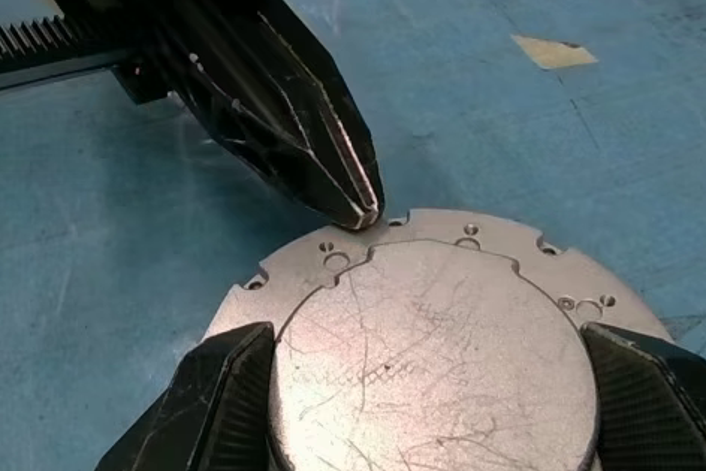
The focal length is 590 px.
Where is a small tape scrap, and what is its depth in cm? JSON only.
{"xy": [554, 51], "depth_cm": 23.4}
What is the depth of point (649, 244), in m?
0.17
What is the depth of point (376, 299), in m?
0.10
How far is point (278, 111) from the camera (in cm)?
12.0
